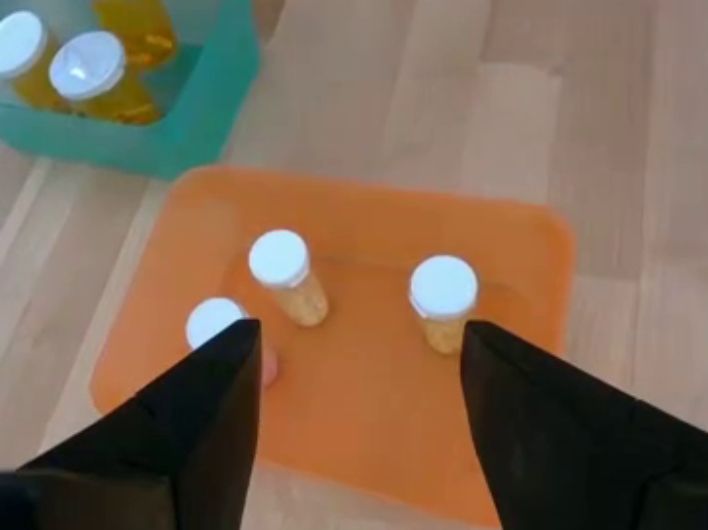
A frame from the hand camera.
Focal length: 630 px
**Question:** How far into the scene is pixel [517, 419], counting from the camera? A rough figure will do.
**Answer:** 9 cm.

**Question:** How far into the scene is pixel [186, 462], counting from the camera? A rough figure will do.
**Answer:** 6 cm.

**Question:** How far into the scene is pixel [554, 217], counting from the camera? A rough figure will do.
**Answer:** 26 cm.

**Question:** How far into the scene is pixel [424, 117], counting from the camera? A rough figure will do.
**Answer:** 38 cm.

